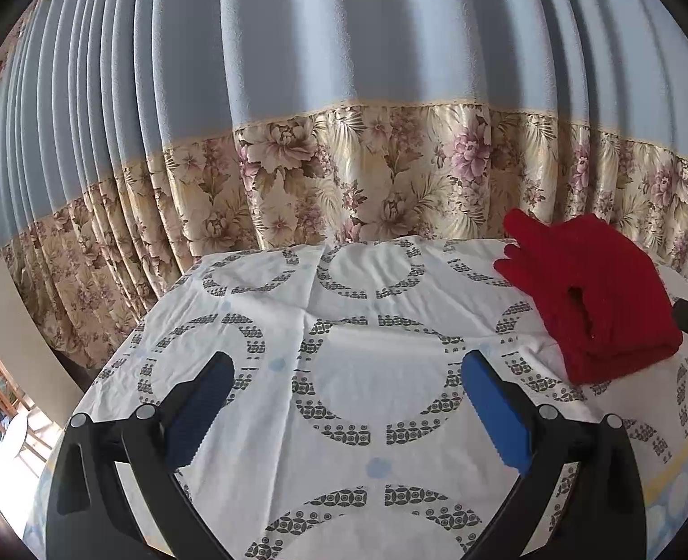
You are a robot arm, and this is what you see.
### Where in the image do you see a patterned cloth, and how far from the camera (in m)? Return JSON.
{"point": [345, 312], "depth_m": 0.327}

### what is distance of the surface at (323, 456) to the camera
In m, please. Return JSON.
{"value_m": 0.178}

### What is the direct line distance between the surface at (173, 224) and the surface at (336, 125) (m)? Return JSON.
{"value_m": 0.494}

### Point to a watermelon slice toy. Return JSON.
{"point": null}

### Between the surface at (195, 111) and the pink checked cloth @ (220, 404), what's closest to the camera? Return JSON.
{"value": null}

